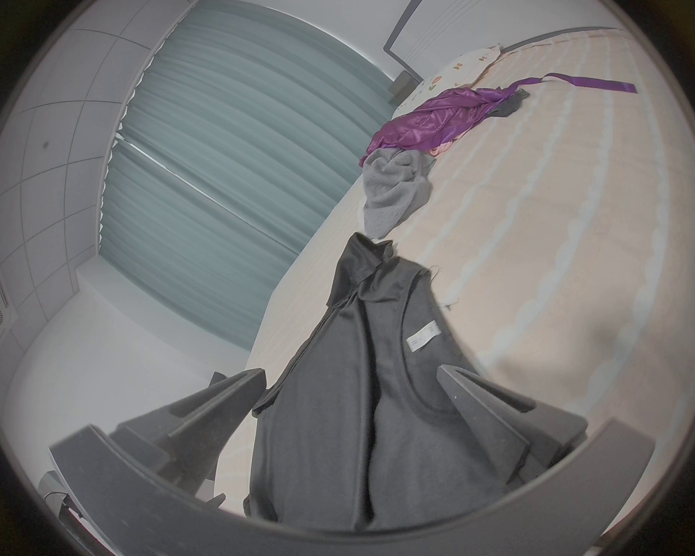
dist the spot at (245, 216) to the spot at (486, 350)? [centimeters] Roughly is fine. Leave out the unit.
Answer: 179
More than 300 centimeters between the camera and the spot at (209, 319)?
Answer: nope
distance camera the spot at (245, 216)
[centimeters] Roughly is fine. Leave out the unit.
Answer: 149
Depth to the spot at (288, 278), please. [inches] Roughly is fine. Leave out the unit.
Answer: 46
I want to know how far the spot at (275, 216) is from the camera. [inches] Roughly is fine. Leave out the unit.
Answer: 60
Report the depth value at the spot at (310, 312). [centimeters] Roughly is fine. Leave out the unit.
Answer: 50
